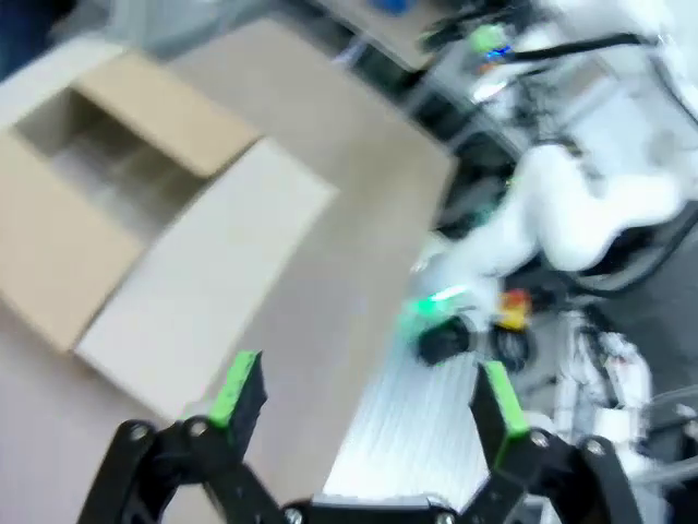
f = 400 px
[request] Would the box seen at [154, 209] be farther from the viewpoint than the brown table seen at [360, 186]? Write 1 for yes and 0 for no.
[reply] 0
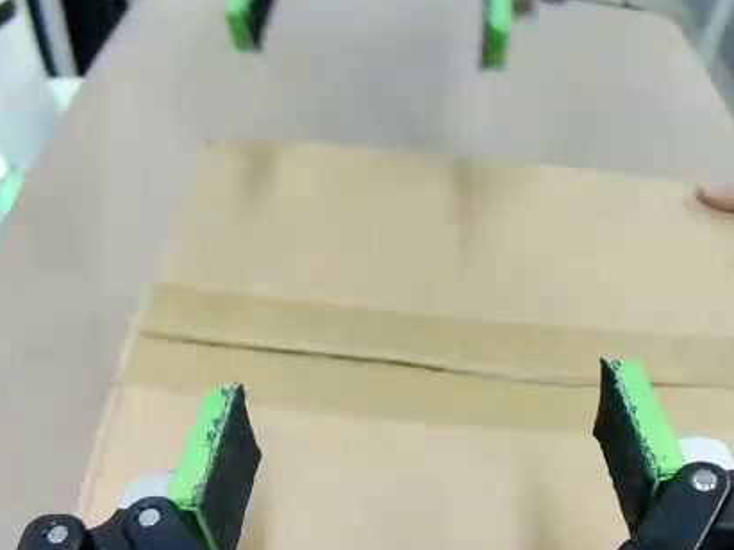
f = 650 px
[request] Would pixel [163, 484] be farther from the viewpoint than the box seen at [504, 315]? Write 1 for yes and 0 for no.
[reply] 0
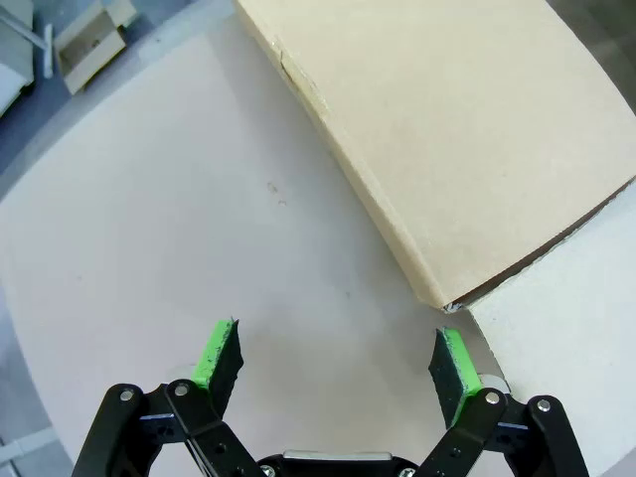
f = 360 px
[request] Would pixel [530, 24] be farther from the viewpoint than pixel [288, 136]? Write 1 for yes and 0 for no.
[reply] 0
